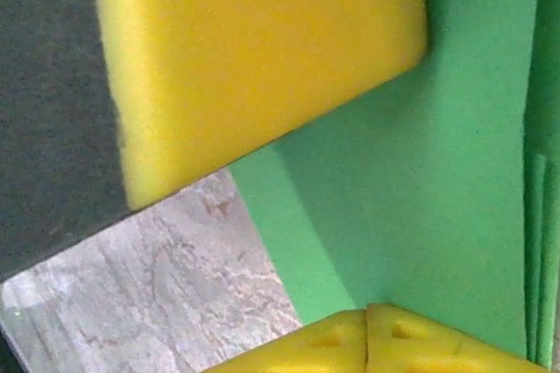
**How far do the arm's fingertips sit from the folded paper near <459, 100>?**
4.6 centimeters

